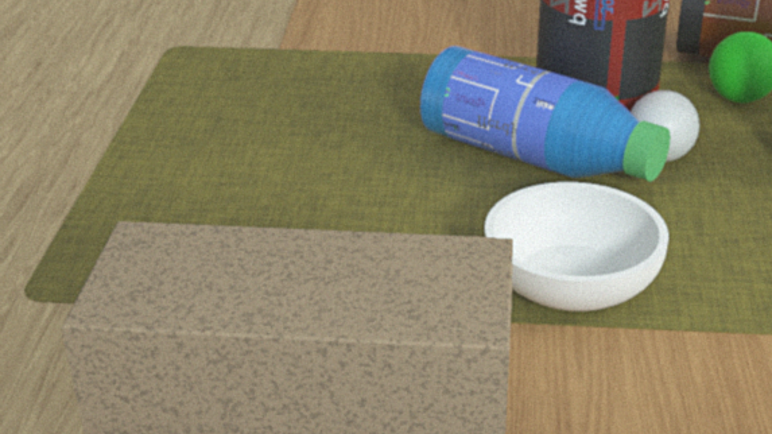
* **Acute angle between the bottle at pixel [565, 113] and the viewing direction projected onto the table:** 53°
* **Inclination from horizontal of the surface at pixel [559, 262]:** 0°
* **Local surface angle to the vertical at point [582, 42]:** 0°
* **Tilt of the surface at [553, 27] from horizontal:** 90°
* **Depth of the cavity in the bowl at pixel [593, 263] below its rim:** 2.7 centimetres
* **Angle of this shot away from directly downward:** 58°
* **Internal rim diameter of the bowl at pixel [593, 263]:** 7.9 centimetres
